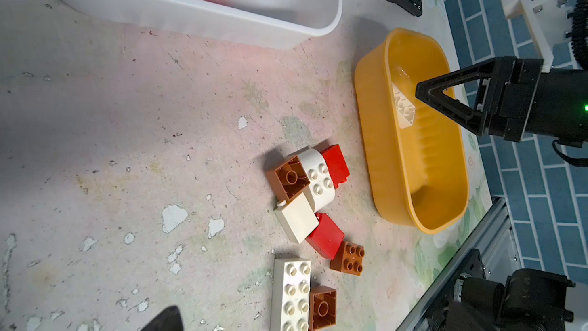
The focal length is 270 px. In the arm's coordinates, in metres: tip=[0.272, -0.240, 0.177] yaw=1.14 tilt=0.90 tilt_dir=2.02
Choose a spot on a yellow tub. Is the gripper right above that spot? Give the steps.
Yellow tub: pixel (417, 165)
Where the gripper would land: (182, 257)
Offset right in the image ~ 0.353 m
Offset up in the image ~ 0.102 m
Image right, in the arm's axes = (cos(yaw), sin(yaw)) = (cos(1.14), sin(1.14)) = (0.418, 0.909)
Image up, in the arm's axes = (-sin(yaw), cos(yaw)) = (-0.909, 0.418)
Move = offset right * image right + offset up * image up = 0.353 * (0.418, 0.909) + 0.102 * (-0.909, 0.418) = (0.055, 0.364) m
Goal = tip + move = (0.272, -0.240) + (0.055, 0.364) = (0.327, 0.124) m
Length of the move = sqrt(0.055**2 + 0.364**2) = 0.368 m
Lined up (within 0.02 m)? 0.368 >= 0.02, so no
